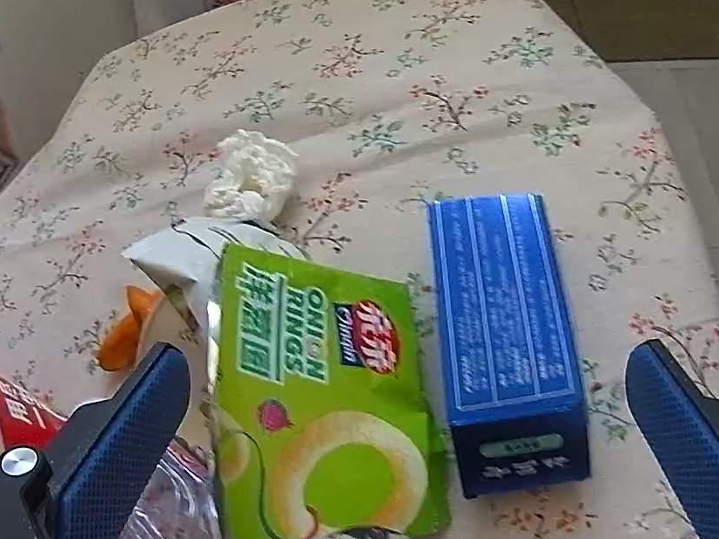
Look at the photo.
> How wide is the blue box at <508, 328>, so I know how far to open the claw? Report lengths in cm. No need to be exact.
~6 centimeters.
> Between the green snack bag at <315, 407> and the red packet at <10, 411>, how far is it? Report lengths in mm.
~164 millimeters.
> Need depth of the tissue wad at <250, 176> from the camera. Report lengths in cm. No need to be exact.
~34 centimeters.
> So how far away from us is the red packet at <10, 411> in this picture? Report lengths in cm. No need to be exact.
~20 centimeters.
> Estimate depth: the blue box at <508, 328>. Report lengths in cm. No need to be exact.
~22 centimeters.
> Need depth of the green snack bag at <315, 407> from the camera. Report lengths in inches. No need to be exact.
~8 inches.
